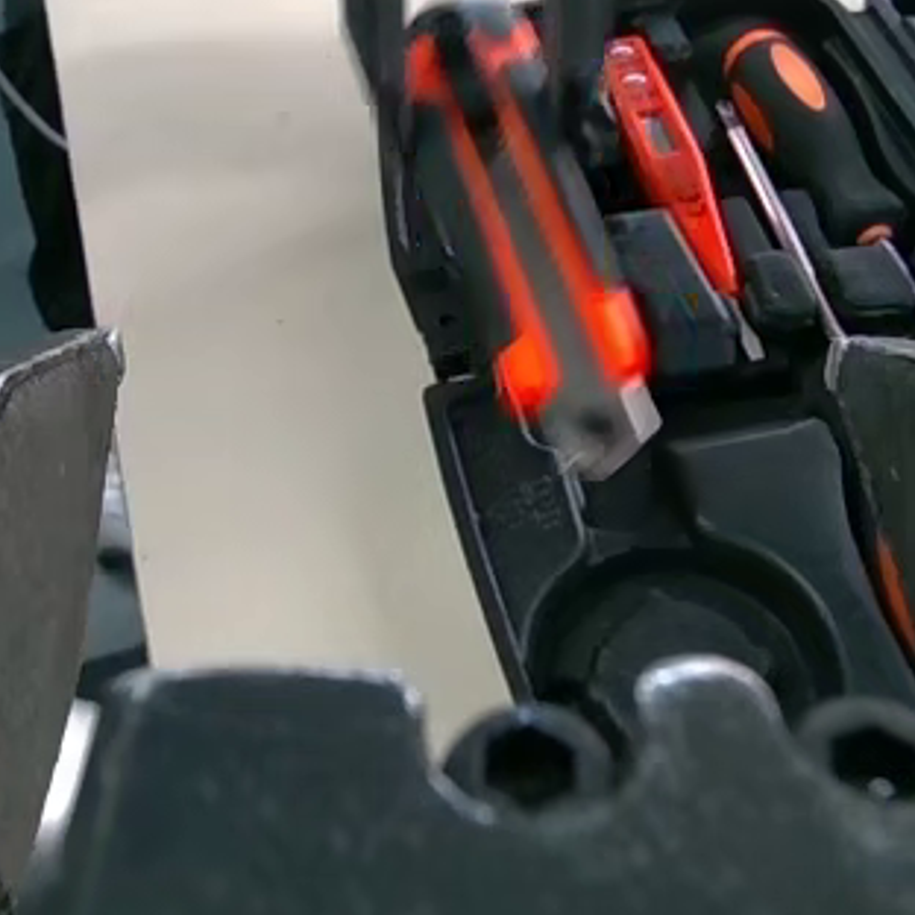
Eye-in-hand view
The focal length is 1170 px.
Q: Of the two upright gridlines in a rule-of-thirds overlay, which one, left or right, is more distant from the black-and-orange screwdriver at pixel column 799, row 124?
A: Left.
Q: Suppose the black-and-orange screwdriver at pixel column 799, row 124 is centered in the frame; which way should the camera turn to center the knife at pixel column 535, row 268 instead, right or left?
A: Left.
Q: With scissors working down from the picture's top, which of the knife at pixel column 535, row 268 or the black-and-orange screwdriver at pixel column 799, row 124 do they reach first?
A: The black-and-orange screwdriver.
